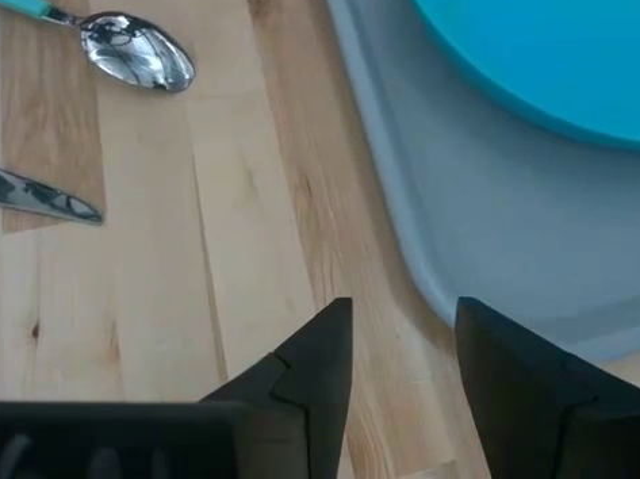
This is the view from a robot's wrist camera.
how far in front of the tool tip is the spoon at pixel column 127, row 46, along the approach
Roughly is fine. approx. 15 cm
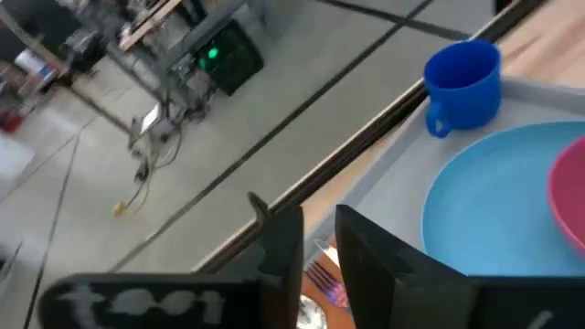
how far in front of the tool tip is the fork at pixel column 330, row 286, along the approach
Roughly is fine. approx. 22 cm
